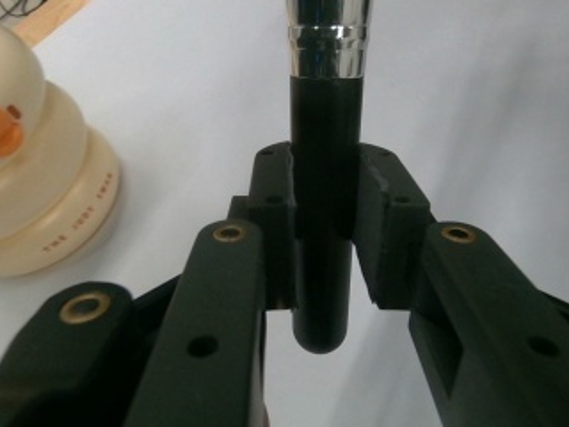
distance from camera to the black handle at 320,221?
Approx. 107 mm
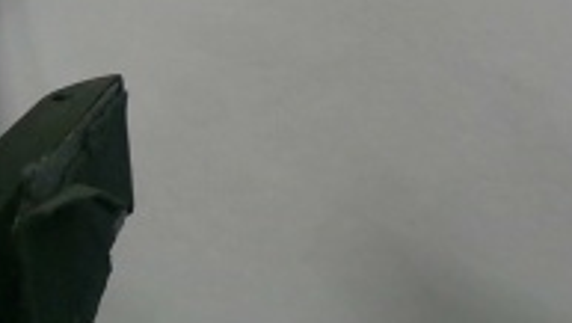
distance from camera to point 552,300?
Approx. 142 mm
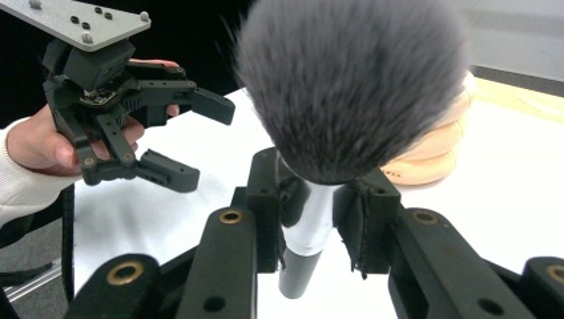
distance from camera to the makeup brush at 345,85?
Approx. 59 mm
